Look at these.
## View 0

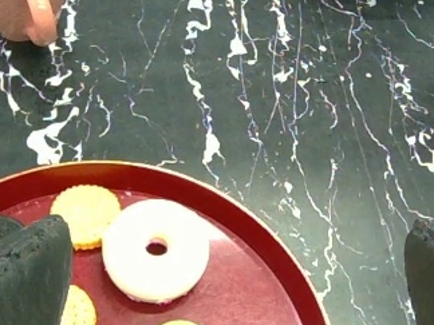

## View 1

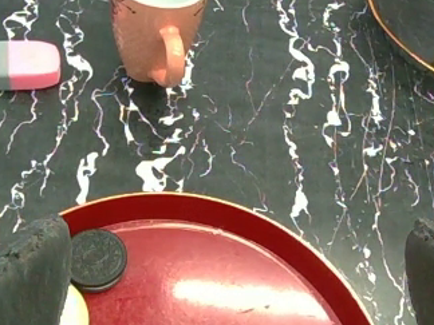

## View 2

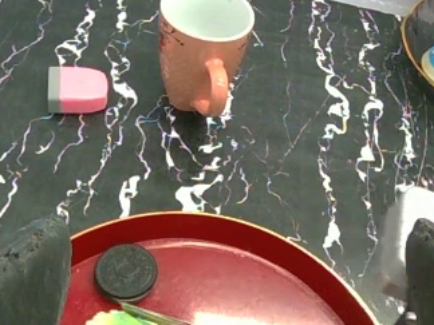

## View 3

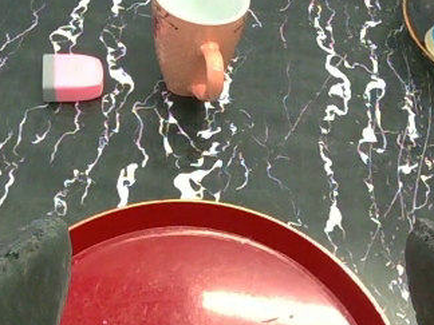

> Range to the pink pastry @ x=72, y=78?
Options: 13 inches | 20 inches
20 inches
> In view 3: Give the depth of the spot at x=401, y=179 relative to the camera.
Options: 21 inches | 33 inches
21 inches
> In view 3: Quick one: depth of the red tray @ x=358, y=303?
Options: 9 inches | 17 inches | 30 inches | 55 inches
17 inches
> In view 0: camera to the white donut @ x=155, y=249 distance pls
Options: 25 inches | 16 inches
16 inches
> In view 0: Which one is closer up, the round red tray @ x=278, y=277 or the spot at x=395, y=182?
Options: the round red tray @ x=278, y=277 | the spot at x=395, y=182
the round red tray @ x=278, y=277
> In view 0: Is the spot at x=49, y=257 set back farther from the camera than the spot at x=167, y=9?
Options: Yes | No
No
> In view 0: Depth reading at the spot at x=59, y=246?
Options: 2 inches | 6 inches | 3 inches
6 inches
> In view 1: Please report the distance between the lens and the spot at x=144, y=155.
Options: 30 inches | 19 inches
19 inches
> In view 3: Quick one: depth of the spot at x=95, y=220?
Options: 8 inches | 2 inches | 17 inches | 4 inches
17 inches
